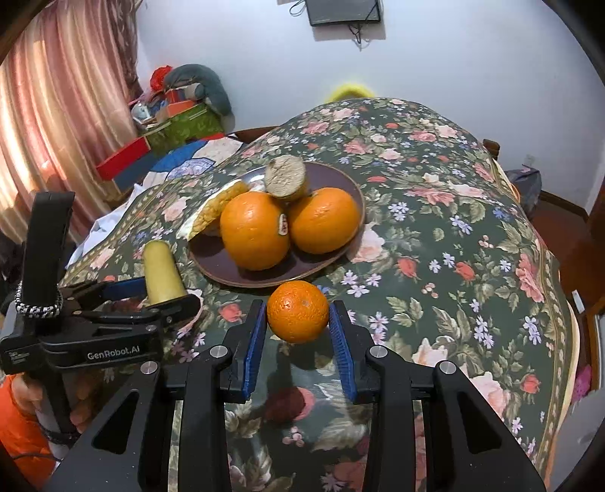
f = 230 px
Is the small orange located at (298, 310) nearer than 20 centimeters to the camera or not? Yes
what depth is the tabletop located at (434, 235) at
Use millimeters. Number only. 197
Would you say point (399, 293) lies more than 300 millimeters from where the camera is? No
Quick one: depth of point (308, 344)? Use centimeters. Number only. 15.2
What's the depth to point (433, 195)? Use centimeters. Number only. 23.3
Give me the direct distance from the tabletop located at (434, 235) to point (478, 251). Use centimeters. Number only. 5.4
